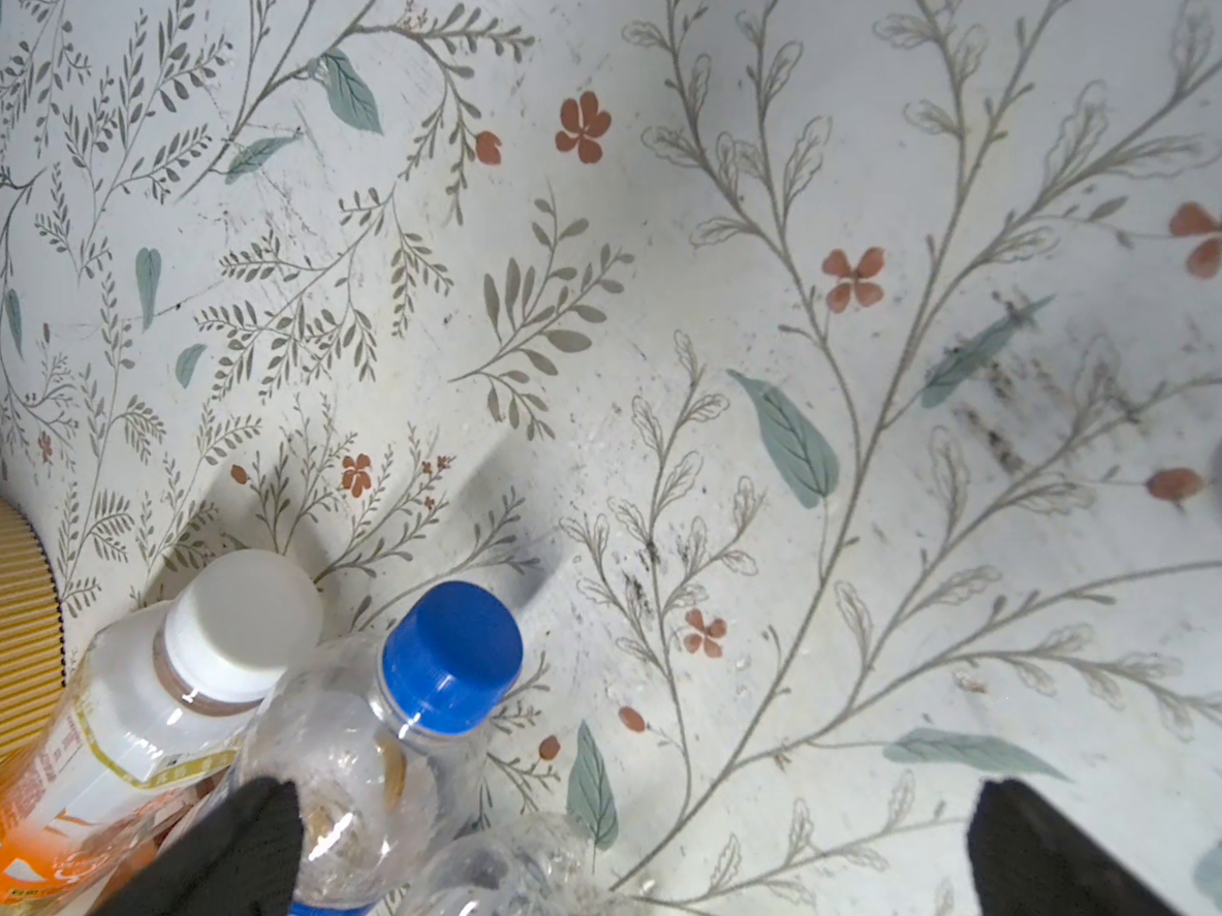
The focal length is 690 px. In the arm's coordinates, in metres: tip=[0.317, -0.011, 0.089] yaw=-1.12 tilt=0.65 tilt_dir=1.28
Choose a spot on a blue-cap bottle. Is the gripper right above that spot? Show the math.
Blue-cap bottle: pixel (448, 654)
Where the gripper would land: (792, 636)
Gap right in the image ≈ -0.069 m
Gap up in the image ≈ -0.003 m
Image right, in the arm's axes = (cos(yaw), sin(yaw)) = (cos(-1.12), sin(-1.12)) = (0.436, -0.900)
Image up, in the arm's axes = (-sin(yaw), cos(yaw)) = (0.900, 0.436)
Move = gap right * image right + gap up * image up = -0.069 * (0.436, -0.900) + (-0.003) * (0.900, 0.436) = (-0.033, 0.061) m
Goal = tip + move = (0.317, -0.011) + (-0.033, 0.061) = (0.284, 0.050) m
Length of the move = sqrt((-0.033)^2 + 0.061^2) = 0.069 m
Lined up (within 0.02 m)? 0.069 >= 0.02, so no
